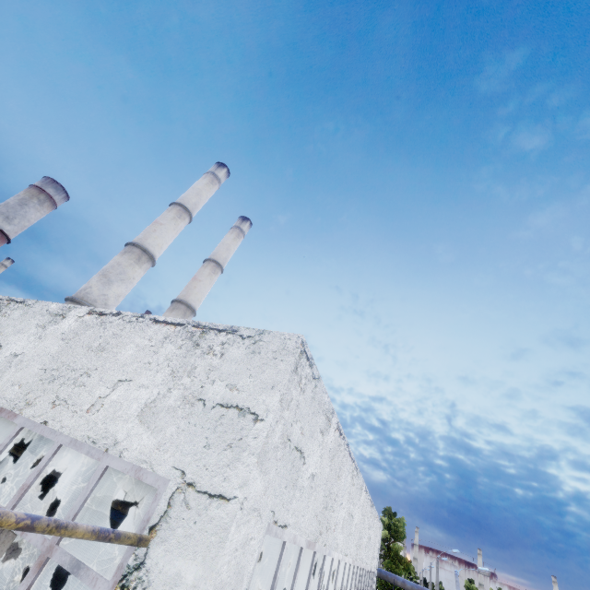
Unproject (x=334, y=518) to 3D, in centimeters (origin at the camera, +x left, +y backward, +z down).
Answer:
(-115, -867, 657)

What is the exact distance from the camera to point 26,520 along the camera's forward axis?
261cm

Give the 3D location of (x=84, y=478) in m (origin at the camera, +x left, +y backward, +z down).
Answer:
(8.88, -12.43, 7.75)

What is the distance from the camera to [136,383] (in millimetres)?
5797

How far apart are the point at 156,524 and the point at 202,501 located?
2.21ft

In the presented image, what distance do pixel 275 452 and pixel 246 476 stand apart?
2.40ft

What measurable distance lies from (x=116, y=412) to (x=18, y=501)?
1840 mm

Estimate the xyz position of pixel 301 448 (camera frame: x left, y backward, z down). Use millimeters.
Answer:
(-137, -5844, 3041)

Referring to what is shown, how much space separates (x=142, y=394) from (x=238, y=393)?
1.99 m

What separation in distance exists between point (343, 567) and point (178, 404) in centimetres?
1075

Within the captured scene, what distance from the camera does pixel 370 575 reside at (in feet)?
60.0

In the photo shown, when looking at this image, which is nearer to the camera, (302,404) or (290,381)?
(290,381)

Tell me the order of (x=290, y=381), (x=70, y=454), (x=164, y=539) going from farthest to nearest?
(x=70, y=454)
(x=290, y=381)
(x=164, y=539)

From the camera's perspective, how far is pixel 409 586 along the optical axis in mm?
21531

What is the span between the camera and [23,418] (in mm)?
6004

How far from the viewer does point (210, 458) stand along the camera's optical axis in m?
4.40

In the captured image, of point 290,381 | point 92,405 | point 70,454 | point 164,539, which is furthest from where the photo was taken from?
point 70,454

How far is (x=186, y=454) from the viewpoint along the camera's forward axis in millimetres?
4551

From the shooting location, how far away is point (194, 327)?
6.44 metres

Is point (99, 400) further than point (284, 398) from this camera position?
Yes

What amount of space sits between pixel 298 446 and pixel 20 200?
7322 centimetres

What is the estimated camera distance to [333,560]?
9.10 metres

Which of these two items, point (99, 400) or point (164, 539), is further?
point (99, 400)
